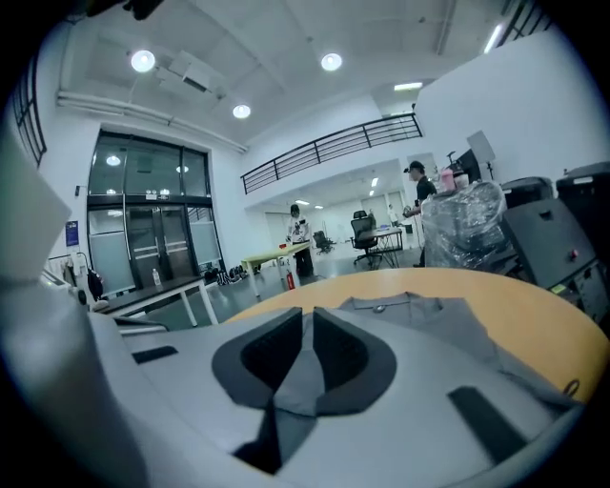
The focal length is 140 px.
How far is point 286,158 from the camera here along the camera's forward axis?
4390 millimetres

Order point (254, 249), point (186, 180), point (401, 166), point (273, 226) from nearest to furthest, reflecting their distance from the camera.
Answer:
point (401, 166) → point (186, 180) → point (254, 249) → point (273, 226)

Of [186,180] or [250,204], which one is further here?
[250,204]

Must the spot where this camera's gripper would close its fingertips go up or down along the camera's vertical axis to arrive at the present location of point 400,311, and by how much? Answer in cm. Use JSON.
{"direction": "down", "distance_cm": 13.7}

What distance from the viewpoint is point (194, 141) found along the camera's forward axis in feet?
10.856

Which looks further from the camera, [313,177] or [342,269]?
[313,177]

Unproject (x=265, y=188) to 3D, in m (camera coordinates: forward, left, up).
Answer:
(4.680, 1.424, 1.717)

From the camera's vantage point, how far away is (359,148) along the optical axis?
138.82 inches

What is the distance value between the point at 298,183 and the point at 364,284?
4116 millimetres

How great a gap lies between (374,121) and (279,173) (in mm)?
3319

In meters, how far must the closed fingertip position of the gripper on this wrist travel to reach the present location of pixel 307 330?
0.283

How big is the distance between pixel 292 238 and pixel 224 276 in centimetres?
245.0

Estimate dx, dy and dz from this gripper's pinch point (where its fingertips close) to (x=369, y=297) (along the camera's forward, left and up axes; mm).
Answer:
(331, -215, -146)

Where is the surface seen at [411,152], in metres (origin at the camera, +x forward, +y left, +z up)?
(2.869, -2.654, 2.174)

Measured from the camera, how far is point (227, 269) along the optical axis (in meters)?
4.262

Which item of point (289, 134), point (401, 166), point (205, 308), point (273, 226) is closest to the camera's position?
point (205, 308)

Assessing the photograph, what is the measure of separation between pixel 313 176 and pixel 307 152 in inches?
35.21

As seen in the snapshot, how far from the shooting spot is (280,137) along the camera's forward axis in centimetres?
441.8

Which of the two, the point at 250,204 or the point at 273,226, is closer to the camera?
the point at 250,204

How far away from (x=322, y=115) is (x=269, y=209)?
4.334 metres

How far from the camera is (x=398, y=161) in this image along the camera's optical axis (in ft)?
10.530

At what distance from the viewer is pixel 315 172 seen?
3.946 m

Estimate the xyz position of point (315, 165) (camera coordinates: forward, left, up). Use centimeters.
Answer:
(391.4, -26.0, 212.1)

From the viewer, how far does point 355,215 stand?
3.503 meters

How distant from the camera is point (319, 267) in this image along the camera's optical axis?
3745 mm

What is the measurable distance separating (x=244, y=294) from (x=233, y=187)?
389.2 centimetres

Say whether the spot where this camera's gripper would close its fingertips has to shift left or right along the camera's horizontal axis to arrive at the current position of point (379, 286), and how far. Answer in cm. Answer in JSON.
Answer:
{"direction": "right", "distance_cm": 27.9}
